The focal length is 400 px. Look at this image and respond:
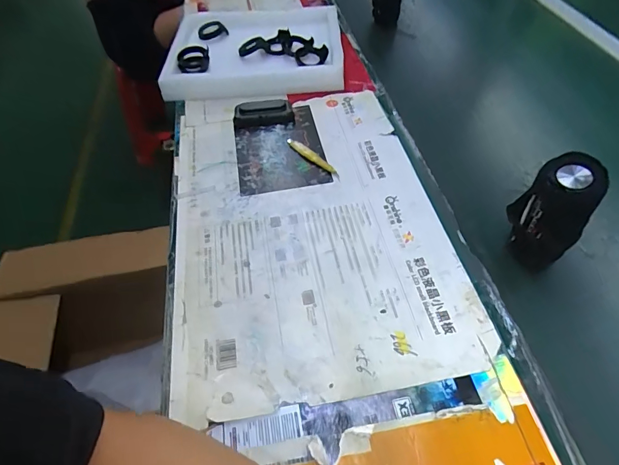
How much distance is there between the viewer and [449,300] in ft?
1.577

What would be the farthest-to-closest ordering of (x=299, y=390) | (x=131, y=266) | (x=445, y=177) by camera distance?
(x=445, y=177) → (x=131, y=266) → (x=299, y=390)

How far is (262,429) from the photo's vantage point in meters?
0.404

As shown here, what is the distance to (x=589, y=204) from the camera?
432mm

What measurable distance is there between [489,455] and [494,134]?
1057mm

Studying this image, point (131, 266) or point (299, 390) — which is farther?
point (131, 266)

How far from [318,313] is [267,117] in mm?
397

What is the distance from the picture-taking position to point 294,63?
2.626 feet

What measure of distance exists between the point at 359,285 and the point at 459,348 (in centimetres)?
13.4

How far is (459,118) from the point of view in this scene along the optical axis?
122.6 cm

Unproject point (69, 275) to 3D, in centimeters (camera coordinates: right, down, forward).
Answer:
(-64.6, 11.6, 108.0)

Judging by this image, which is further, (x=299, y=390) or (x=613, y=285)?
(x=613, y=285)

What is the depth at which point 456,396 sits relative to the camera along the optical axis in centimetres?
41.2

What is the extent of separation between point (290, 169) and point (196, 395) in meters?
0.367

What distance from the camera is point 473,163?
1228 millimetres

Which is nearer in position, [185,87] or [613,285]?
[613,285]

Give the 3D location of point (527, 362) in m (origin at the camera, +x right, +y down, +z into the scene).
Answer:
(0.233, 0.139, 0.428)

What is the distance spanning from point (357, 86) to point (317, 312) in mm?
508

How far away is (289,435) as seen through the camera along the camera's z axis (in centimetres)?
40.0

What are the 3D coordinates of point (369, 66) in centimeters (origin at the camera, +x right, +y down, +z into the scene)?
(12.8, -35.7, 86.1)

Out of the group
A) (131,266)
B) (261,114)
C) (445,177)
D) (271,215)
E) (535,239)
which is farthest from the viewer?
(445,177)

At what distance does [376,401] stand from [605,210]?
17.92 inches

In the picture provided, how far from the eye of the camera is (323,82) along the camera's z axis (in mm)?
765
